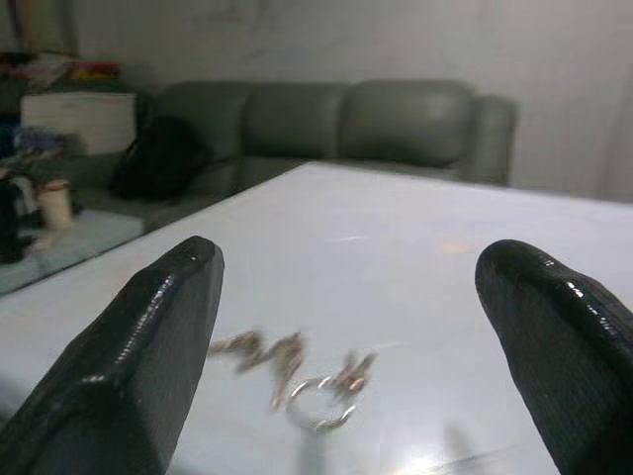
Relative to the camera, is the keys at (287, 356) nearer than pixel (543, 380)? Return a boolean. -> false
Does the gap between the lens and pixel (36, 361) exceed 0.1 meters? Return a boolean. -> true
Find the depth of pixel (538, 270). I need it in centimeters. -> 8.0 centimeters
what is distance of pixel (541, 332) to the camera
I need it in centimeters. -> 7.5 centimeters
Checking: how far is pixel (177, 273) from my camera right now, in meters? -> 0.076 meters
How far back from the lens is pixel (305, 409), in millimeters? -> 258 millimeters
